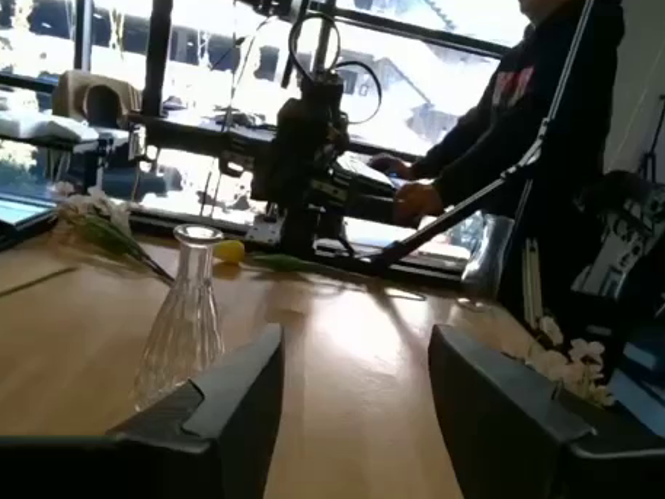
<question>closer to camera: the spot at pixel 534,173 or the spot at pixel 533,357?
(1) the spot at pixel 534,173 (2) the spot at pixel 533,357</question>
<answer>2</answer>
<question>Please compute the straight-line distance between the spot at pixel 105,316 and the spot at pixel 338,389.
(1) 25.1 cm (2) 36.9 cm</question>
<answer>1</answer>
<question>Give me the direct distance from the spot at pixel 317,440 to the spot at pixel 533,357.
(1) 18.2 cm (2) 35.8 cm</question>
<answer>2</answer>
<question>From this vantage point, how far off is the spot at pixel 105,316?
(1) 76.1 cm (2) 47.8 cm</question>
<answer>2</answer>
<question>Of the spot at pixel 317,440 and the spot at pixel 504,338, which lies nearer to the camera?
(1) the spot at pixel 317,440 (2) the spot at pixel 504,338</question>
<answer>1</answer>
<question>Next: the spot at pixel 118,264 or the spot at pixel 338,389, which is closer to the camera?
(1) the spot at pixel 338,389 (2) the spot at pixel 118,264</question>
<answer>1</answer>
